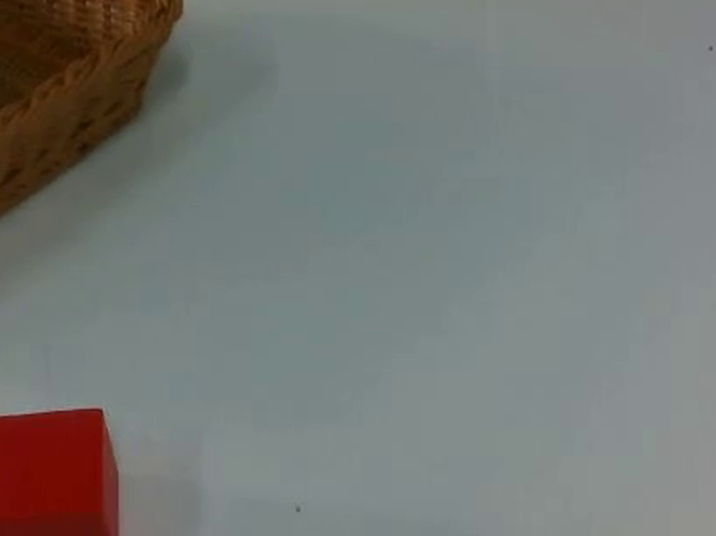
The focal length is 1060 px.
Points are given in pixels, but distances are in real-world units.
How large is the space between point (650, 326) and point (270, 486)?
0.655ft

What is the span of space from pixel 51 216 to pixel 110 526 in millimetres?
212

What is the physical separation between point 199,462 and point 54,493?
82 mm

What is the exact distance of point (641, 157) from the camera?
602mm

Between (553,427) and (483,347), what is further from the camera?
(483,347)

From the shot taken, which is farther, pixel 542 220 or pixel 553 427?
pixel 542 220

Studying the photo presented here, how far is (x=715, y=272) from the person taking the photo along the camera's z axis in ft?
1.780

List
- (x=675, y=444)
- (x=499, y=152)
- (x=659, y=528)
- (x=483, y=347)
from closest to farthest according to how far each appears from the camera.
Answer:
(x=659, y=528)
(x=675, y=444)
(x=483, y=347)
(x=499, y=152)

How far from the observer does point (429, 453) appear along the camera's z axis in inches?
18.13

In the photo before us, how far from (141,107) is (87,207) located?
0.083 meters

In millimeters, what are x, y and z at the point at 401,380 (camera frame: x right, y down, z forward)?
(20, 52, 488)

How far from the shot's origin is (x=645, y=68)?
660 millimetres

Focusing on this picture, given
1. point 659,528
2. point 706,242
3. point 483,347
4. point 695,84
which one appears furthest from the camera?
point 695,84

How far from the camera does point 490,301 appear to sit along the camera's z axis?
1.721ft

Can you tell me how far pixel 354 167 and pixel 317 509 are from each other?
21.9 centimetres

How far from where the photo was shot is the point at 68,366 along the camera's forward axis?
48.7 centimetres

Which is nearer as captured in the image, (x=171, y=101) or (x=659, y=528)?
(x=659, y=528)

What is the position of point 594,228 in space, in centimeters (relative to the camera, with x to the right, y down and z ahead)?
(12.1, -2.0, 56.2)

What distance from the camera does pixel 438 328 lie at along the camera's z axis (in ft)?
1.676

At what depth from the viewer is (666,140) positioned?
2.013ft

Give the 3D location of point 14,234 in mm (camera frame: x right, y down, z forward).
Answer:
(-179, -18, 547)

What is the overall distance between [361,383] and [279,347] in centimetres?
4.4

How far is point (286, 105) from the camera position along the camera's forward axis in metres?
0.628
